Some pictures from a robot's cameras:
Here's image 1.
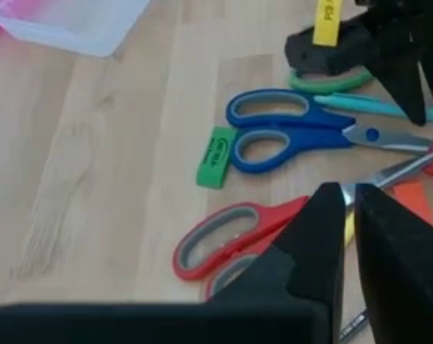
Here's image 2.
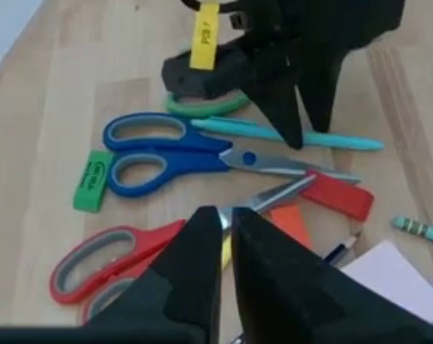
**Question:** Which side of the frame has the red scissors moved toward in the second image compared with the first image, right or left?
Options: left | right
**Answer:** left

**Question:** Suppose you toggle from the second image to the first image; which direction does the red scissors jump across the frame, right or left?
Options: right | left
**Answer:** right

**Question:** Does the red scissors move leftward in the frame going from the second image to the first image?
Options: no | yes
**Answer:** no

